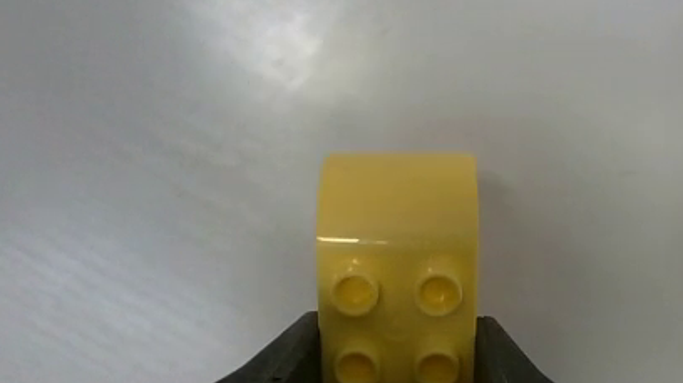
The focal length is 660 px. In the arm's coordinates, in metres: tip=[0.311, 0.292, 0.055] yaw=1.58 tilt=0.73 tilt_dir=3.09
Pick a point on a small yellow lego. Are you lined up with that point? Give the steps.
Small yellow lego: pixel (395, 291)
Where the gripper would land if lowered vertically: (399, 330)
Offset right in the image ~ -0.001 m
Offset up in the image ~ 0.011 m
Image right, in the arm's axes = (cos(yaw), sin(yaw)) = (cos(1.58), sin(1.58)) = (-0.009, 1.000)
Image up, in the arm's axes = (-sin(yaw), cos(yaw)) = (-1.000, -0.009)
Move = offset right * image right + offset up * image up = -0.001 * (-0.009, 1.000) + 0.011 * (-1.000, -0.009) = (-0.011, -0.001) m
Goal = tip + move = (0.311, 0.292) + (-0.011, -0.001) = (0.300, 0.291) m
Distance to move = sqrt((-0.011)**2 + (-0.001)**2) = 0.011 m
Lined up (within 0.02 m)? 0.011 < 0.02, so yes
